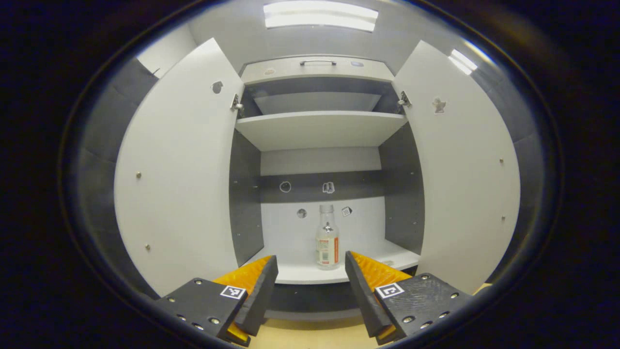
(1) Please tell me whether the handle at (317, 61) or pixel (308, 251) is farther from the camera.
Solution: pixel (308, 251)
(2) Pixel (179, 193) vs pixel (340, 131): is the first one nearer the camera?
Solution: Yes
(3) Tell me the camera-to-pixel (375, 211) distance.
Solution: Roughly 22.8 in.
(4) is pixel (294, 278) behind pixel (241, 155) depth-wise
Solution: No
